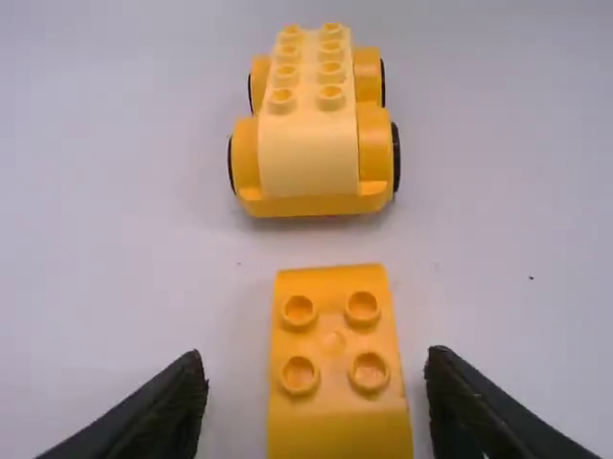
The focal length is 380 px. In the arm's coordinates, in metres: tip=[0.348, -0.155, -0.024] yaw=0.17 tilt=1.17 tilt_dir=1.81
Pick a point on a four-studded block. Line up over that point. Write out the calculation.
Four-studded block: at (332, 346)
Where the gripper would land: (316, 368)
Error right in the picture ≈ 0.005 m
Error up in the picture ≈ 0.002 m
Picture right, in the arm's axes = (cos(yaw), sin(yaw)) = (cos(0.17), sin(0.17)) = (0.986, 0.169)
Picture up, in the arm's axes = (-sin(yaw), cos(yaw)) = (-0.169, 0.986)
Move = error right · picture right + error up · picture up = 0.005 · (0.986, 0.169) + 0.002 · (-0.169, 0.986) = (0.005, 0.003) m
New position = tip + move = (0.348, -0.155) + (0.005, 0.003) = (0.353, -0.152) m
Distance to move = √(0.005² + 0.003²) = 0.006 m
Lined up before the move (within 0.02 m)? 0.006 < 0.02, so yes
